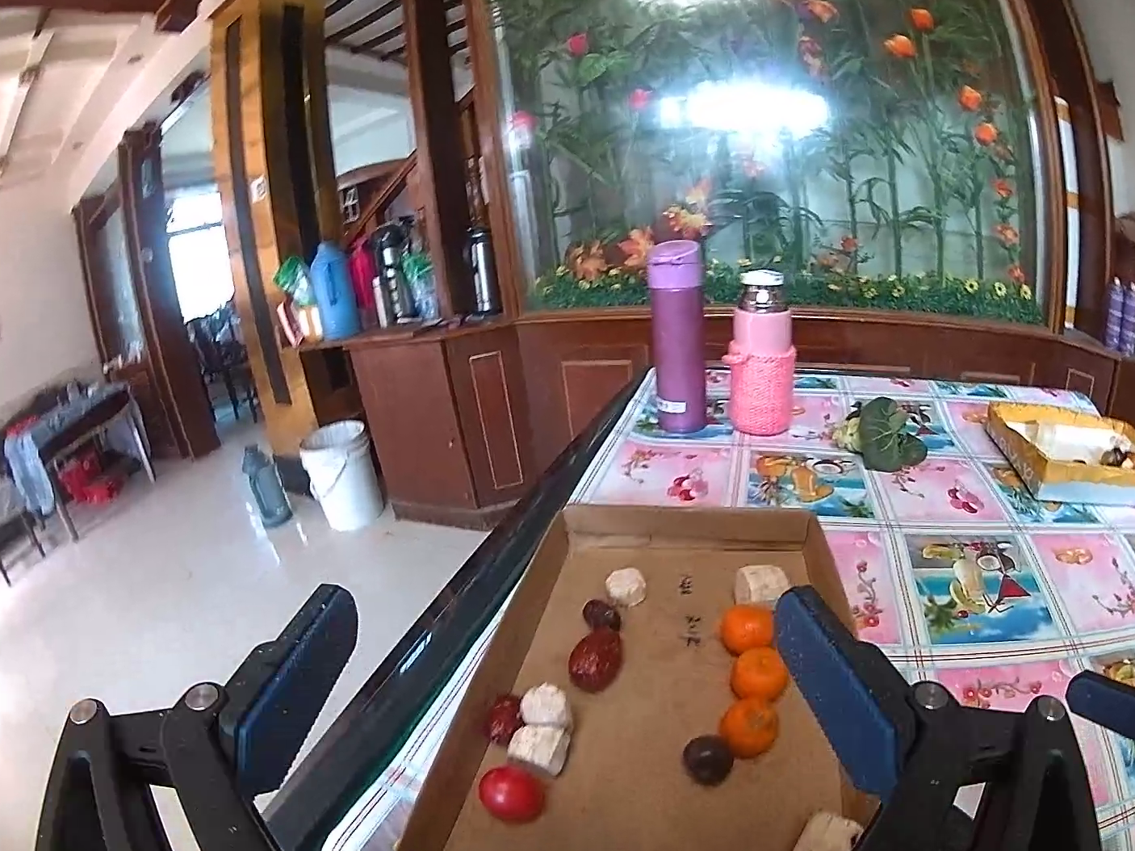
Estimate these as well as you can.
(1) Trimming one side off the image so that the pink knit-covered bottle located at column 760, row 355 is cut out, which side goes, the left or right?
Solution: right
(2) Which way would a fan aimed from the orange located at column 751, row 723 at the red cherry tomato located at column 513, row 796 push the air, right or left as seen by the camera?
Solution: left
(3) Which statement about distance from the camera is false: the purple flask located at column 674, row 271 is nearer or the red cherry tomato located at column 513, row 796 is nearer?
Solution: the purple flask is nearer
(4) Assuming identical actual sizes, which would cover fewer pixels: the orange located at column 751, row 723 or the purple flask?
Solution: the purple flask
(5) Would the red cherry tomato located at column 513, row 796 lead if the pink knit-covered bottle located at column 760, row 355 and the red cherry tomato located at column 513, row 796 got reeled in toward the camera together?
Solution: yes
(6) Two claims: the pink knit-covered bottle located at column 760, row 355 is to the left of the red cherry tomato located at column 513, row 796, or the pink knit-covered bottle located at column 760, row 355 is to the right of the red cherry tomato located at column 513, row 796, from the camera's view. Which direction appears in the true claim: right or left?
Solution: right
